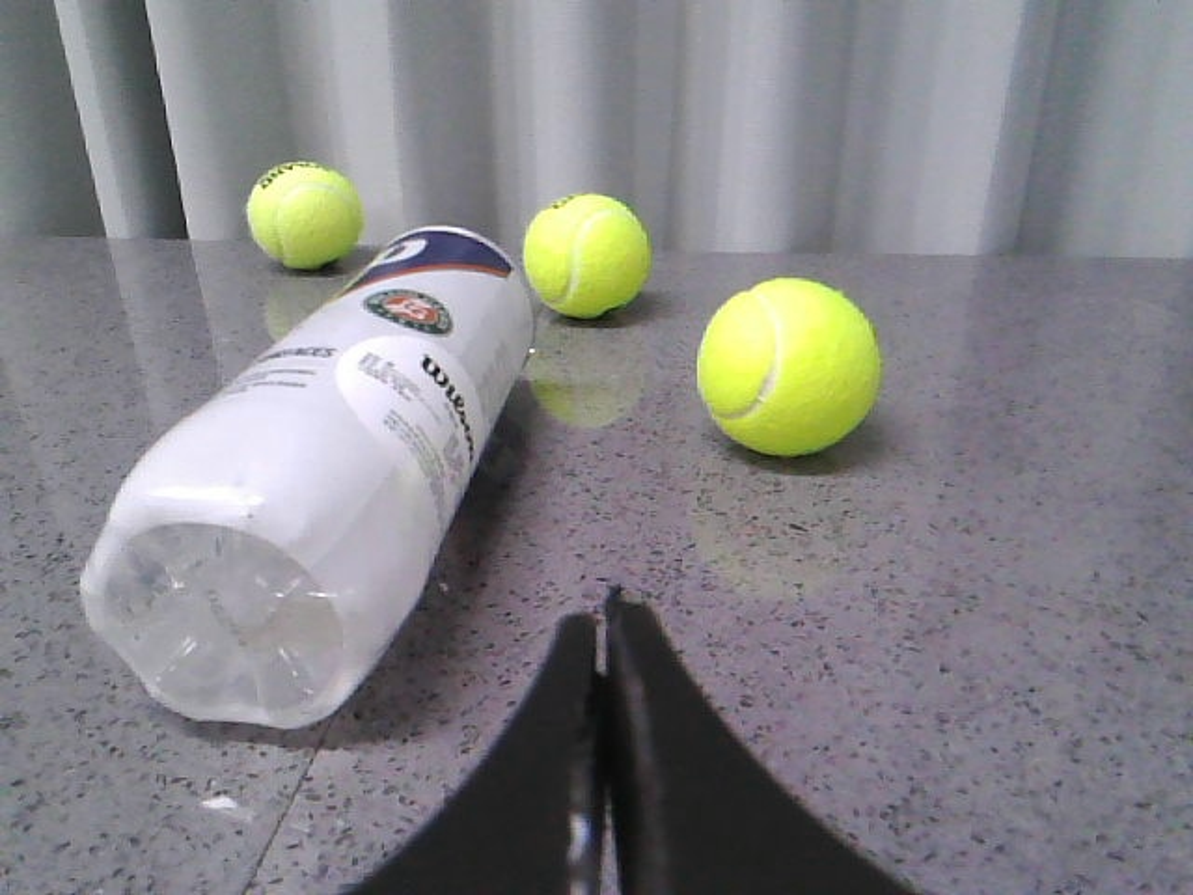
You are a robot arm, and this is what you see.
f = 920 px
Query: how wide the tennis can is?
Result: approx. 0.068 metres
